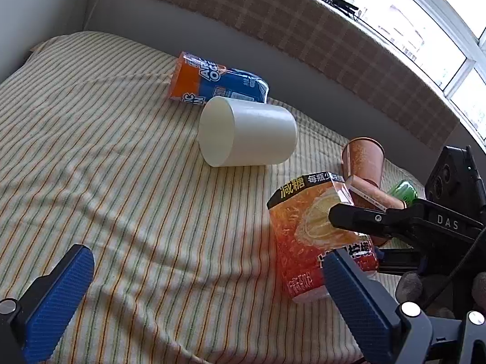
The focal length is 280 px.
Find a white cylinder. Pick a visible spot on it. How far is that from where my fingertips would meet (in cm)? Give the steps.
Where the fingertips would meet: at (205, 244), depth ≈ 13.1 cm
White cylinder: at (238, 132), depth ≈ 25.5 cm
Forward = object depth - fingertip depth = 25.5 - 13.1 = 12.4 cm
Right of the fingertips ≈ 3.1 cm
Down from the fingertips ≈ -7.1 cm
Straight-line distance = √(forward² + right² + down²) = √(12.4² + 3.1² + (-7.1)²) = 14.6 cm
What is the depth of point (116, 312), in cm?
16.7
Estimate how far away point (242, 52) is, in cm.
51.6
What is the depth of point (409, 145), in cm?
58.3
